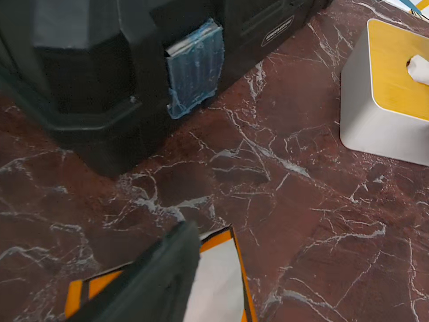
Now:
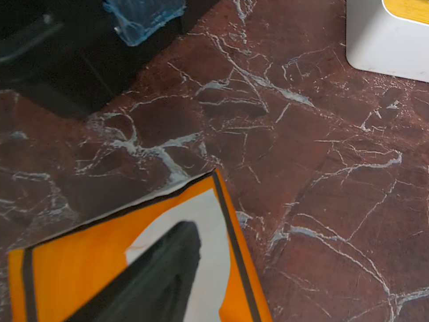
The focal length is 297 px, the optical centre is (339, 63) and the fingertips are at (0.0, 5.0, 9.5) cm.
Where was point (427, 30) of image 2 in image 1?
[409, 120]
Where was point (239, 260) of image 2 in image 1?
[246, 306]
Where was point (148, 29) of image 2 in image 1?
[188, 106]
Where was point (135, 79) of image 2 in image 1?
[162, 145]
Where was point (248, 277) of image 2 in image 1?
out of view
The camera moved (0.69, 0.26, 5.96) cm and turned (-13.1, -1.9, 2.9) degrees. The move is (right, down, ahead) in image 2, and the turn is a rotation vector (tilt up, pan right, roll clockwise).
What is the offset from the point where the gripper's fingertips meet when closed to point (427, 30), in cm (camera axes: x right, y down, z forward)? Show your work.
Match in image 1: (409, 120)
Lens distortion: small, but non-square pixels can throw off triangulation
Estimated depth ~ 25.3 cm
Right of the camera = (x - centre x) * depth / focal length = (427 - 339) * 25.3 / 297 = 7.5 cm
Down from the camera = (y - centre y) * depth / focal length = (30 - 63) * 25.3 / 297 = -2.8 cm
From the fingertips = (right, down, depth) - fingertips = (7.5, -2.8, 25.3) - (0.0, 5.0, 9.5) = (7.5, -7.8, 15.8) cm
Would closing now pinch that exact spot? no
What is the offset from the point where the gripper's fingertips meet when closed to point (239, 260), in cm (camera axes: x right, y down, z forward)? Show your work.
Match in image 1: (246, 306)
Lens distortion: small
With the camera's turn undone = (246, 306) rotated by (13.1, 1.9, -2.9) degrees = (278, 211)
Shift in y = 211 - 260 = -49 px
Pixels from centre = 211 - 63 = 148 px
Depth = (focal length * move down - pixels from centre * move ahead) / shift = (297 * 0.26 - 148 * 5.96) / (-49) = (77.22 - 882.08) / (-49) = -804.86 / (-49) = 16.4 cm
Right of the camera ~ -5.5 cm
Down from the camera ~ 10.2 cm
From the fingertips = (right, down, depth) - fingertips = (-5.5, 10.2, 16.4) - (0.0, 5.0, 9.5) = (-5.5, 5.2, 6.9) cm
Would closing now pinch that exact spot? no
